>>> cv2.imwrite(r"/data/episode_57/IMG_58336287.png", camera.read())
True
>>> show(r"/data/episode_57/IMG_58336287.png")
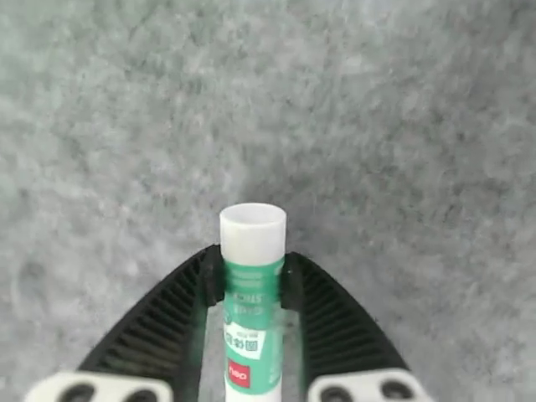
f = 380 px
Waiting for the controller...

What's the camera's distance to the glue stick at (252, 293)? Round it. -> Estimated at 12 centimetres.
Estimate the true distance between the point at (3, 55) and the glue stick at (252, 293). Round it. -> About 11 centimetres, straight-line.
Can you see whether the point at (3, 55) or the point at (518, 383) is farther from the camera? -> I think the point at (518, 383).
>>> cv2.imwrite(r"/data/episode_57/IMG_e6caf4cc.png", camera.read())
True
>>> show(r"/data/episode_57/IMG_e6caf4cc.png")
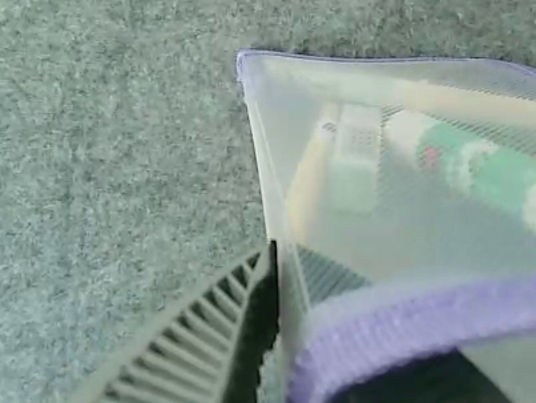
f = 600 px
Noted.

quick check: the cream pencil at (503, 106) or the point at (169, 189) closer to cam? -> The cream pencil at (503, 106), it seems.
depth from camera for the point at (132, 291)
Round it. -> About 28 centimetres.
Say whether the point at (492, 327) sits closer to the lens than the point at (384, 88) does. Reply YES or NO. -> YES
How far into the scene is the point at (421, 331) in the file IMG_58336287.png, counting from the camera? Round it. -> 15 centimetres, roughly.
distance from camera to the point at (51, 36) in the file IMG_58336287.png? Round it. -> I'd estimate 11 centimetres.
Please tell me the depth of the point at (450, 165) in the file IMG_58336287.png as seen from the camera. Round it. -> Depth: 13 centimetres.
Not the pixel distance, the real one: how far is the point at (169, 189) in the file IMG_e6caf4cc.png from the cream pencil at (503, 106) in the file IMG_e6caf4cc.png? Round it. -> Best guess: 15 centimetres.
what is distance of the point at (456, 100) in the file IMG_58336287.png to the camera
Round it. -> Depth: 12 centimetres.
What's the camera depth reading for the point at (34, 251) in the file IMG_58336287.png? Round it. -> Approximately 14 centimetres.
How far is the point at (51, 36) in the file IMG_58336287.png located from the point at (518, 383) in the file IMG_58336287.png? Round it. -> About 22 centimetres, straight-line.
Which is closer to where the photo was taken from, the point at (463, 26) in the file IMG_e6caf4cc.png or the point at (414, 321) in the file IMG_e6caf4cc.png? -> The point at (414, 321) in the file IMG_e6caf4cc.png is closer.
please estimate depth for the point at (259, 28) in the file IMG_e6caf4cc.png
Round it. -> Somewhere near 28 centimetres.
